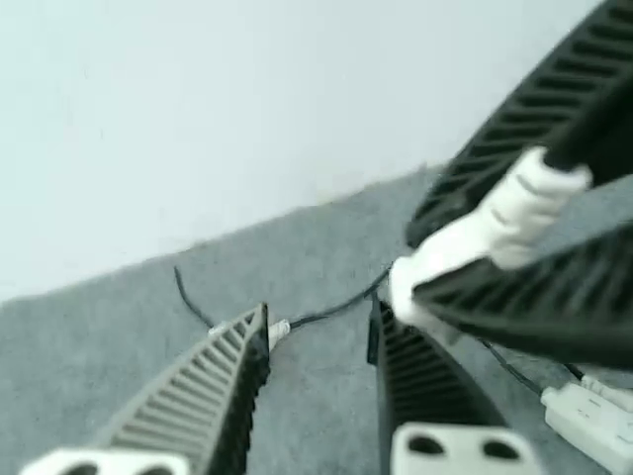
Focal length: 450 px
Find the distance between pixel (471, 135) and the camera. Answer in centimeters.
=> Somewhere near 61.4 centimeters.
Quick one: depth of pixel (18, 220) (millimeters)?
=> The camera is 411 millimeters from pixel (18, 220).
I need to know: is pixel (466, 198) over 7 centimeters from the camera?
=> Yes
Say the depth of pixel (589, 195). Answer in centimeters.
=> 50.9 centimeters from the camera.
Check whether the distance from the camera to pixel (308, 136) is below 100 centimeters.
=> Yes
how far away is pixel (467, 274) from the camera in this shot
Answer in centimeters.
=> About 8.3 centimeters from the camera.
